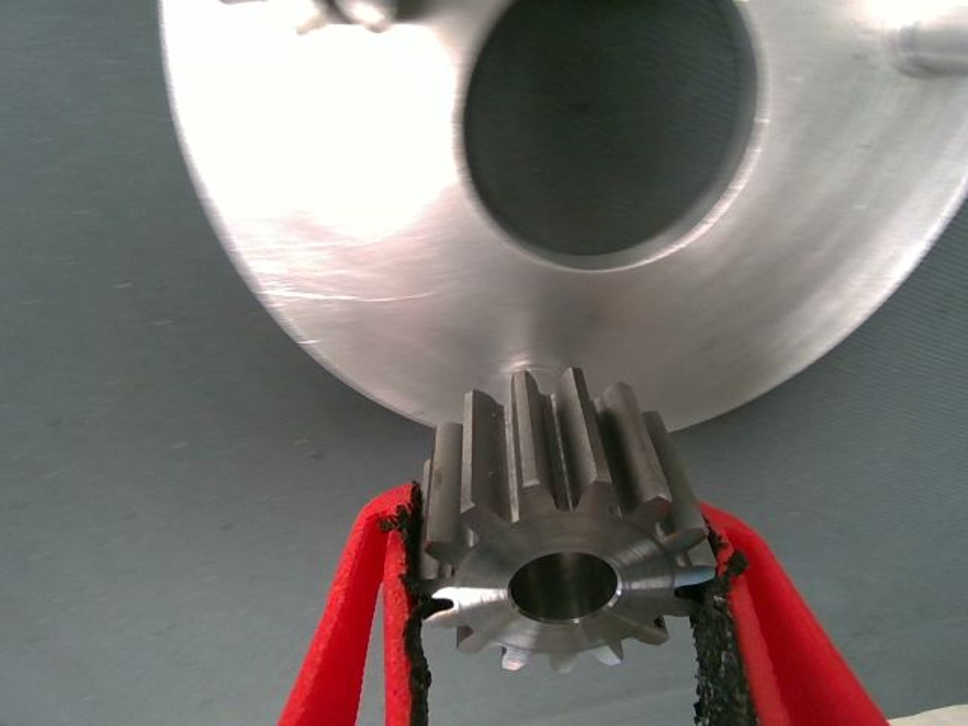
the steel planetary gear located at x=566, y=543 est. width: 36 millimeters
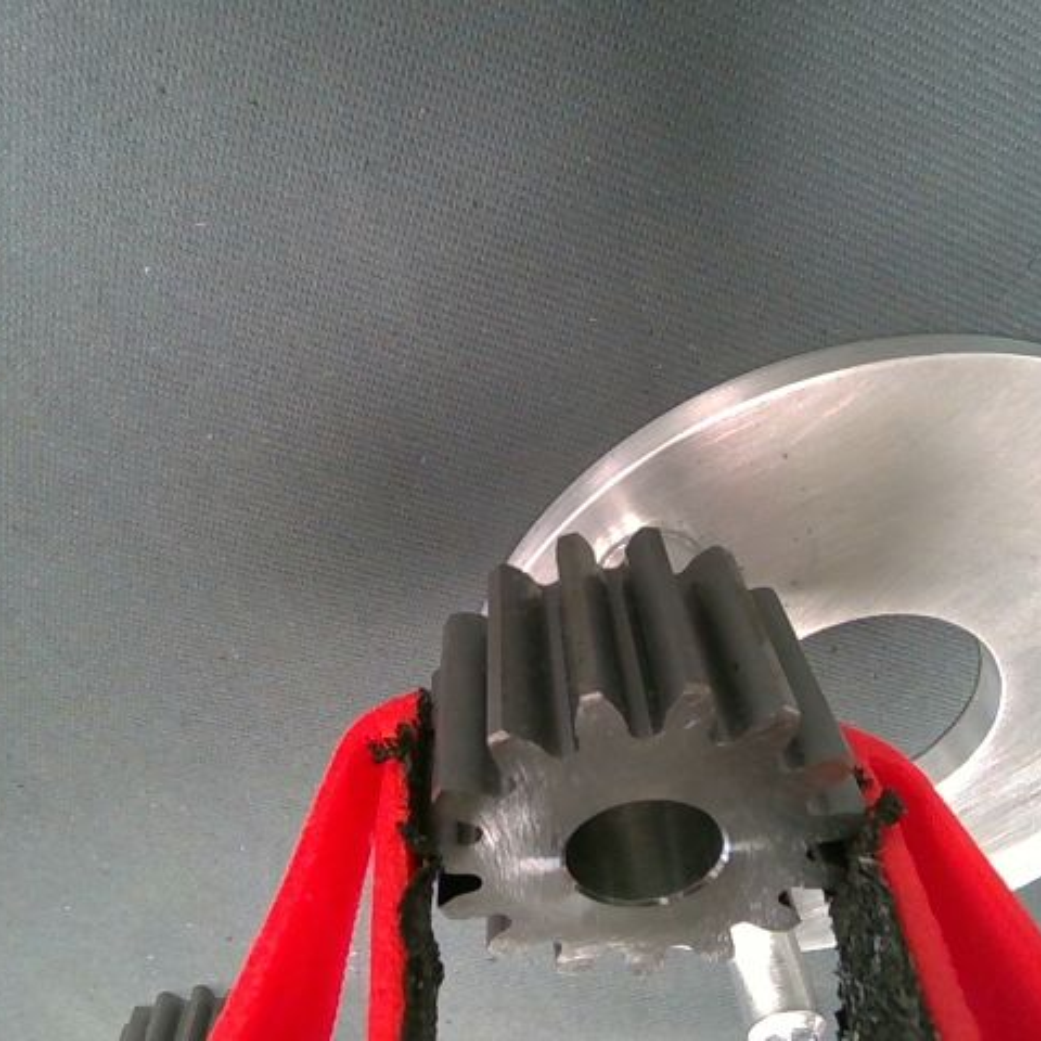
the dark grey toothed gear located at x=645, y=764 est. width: 37 millimeters
